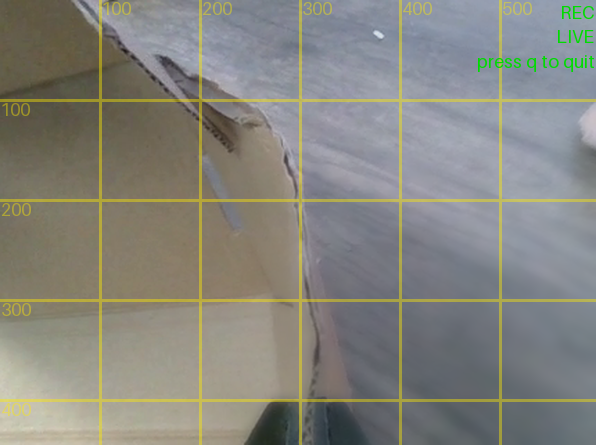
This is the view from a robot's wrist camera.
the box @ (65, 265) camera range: 18 cm.
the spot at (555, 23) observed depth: 39 cm.
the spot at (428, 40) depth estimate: 41 cm.
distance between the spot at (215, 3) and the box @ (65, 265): 42 cm.
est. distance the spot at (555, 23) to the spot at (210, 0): 32 cm.
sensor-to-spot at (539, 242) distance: 26 cm.
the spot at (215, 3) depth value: 53 cm.
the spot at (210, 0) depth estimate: 54 cm.
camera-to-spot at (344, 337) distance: 24 cm.
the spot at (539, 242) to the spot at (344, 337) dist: 11 cm.
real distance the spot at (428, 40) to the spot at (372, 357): 27 cm.
